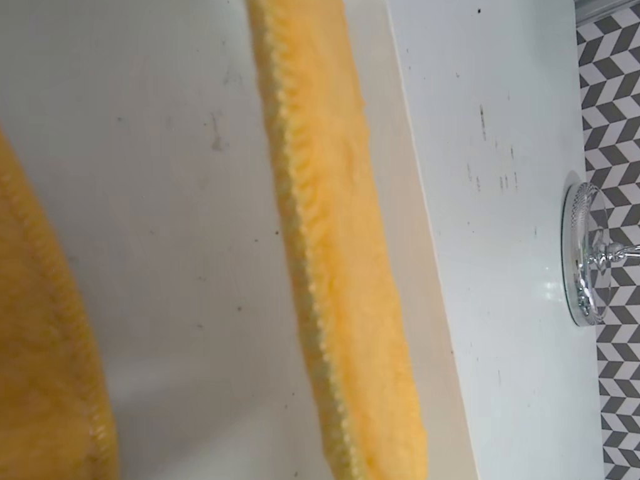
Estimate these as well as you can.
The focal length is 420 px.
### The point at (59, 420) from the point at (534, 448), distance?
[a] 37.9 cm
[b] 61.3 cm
a

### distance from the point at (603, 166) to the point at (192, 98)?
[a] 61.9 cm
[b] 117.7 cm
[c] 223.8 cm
a

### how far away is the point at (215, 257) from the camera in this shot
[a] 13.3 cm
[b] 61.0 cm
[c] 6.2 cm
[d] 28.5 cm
a

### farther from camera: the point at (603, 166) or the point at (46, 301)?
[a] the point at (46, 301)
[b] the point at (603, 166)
b

